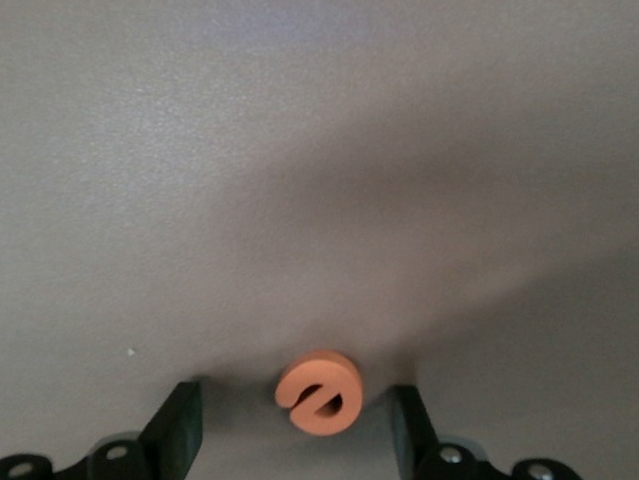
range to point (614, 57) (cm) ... 13
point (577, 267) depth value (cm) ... 14
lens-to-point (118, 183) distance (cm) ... 15
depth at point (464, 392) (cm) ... 15
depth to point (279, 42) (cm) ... 13
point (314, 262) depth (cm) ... 15
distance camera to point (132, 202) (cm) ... 15
